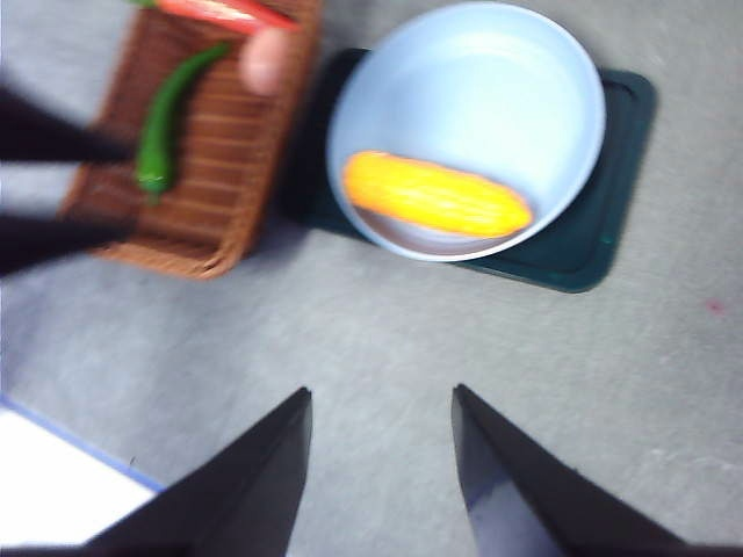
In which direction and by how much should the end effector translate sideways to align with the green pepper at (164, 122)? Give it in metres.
Left 0.194 m
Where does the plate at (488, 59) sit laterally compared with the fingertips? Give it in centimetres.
Right 8.3 cm
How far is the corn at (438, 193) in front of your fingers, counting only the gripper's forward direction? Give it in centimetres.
24.8 cm
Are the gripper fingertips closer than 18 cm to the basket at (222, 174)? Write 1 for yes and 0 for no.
0
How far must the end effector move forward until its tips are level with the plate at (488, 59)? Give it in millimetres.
335 mm
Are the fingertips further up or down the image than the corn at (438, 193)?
Down
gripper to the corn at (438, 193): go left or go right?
Right
